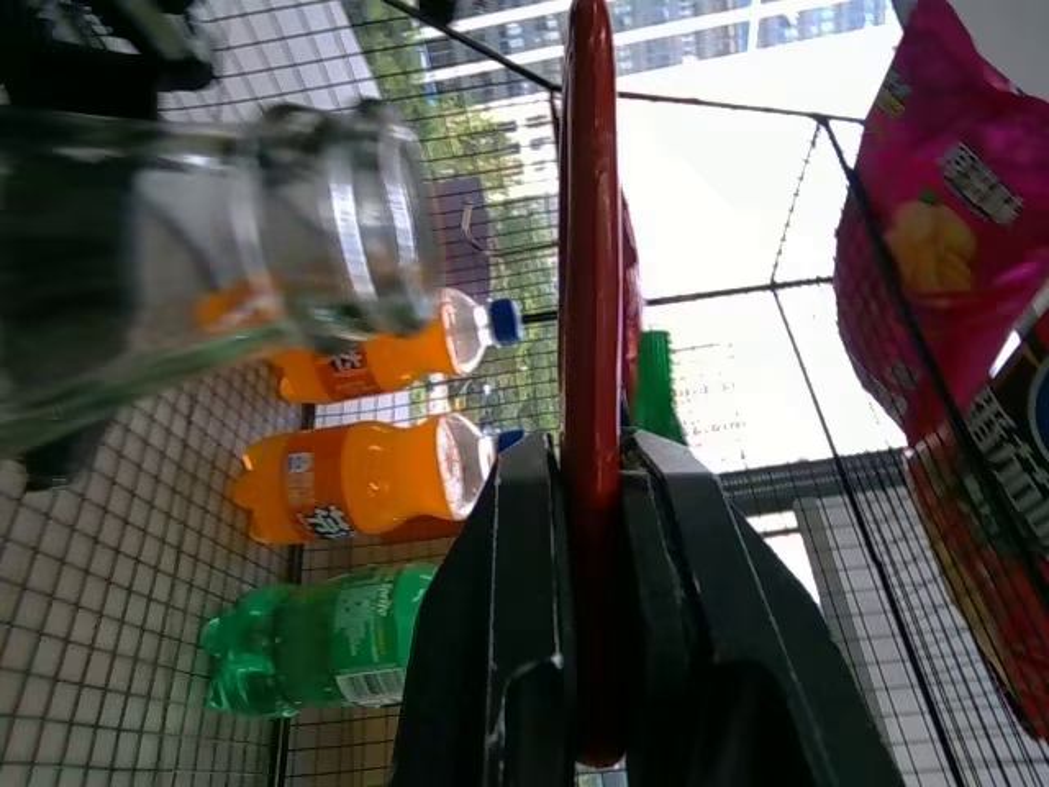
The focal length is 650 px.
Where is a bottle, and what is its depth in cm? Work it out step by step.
Pixel: (292, 648)
Edge pixels: (315, 585), (328, 706)
Size in pixels = √((328 - 315)² + (706 - 585)²) = 122 px
Physical size ≈ 5.4 cm
Distance = focal length · physical size / size in pixels = 650 · 5.4 / 122 = 28.8 cm
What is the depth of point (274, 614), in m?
0.30
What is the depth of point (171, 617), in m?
0.29
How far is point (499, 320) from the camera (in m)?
0.40
